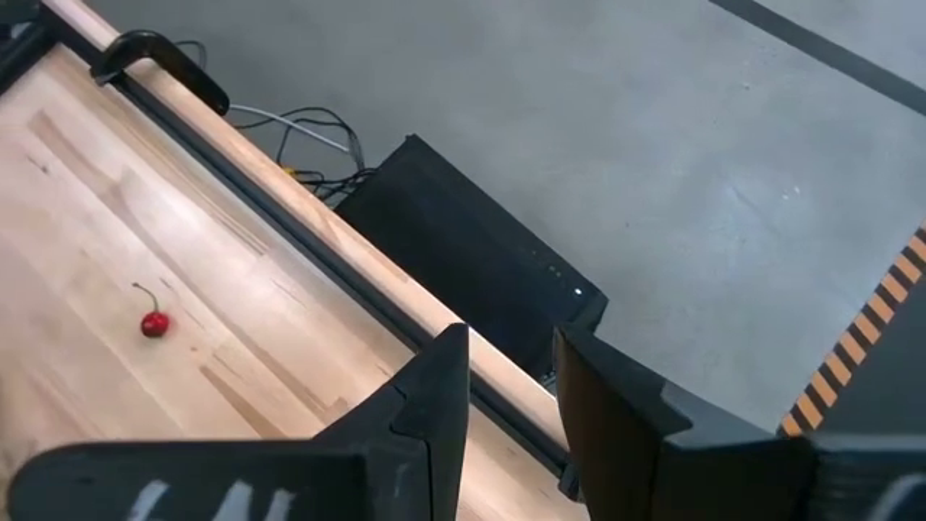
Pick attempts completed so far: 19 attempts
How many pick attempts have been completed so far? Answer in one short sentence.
So far, 19 pick attempts have been completed.

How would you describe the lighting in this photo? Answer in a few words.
Bright and fairly even

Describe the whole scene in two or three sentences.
A robot gripper with two dark, pointed jaws is seen above the edge of a light wooden table, on which a red cherry with a stem is resting. Beyond the table, a black box-shaped device with cables near it stands on a grey floor. A strip with orange and black stripes runs along the floor at the right.

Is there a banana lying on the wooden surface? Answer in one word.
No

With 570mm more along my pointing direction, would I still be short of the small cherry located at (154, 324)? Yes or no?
No.

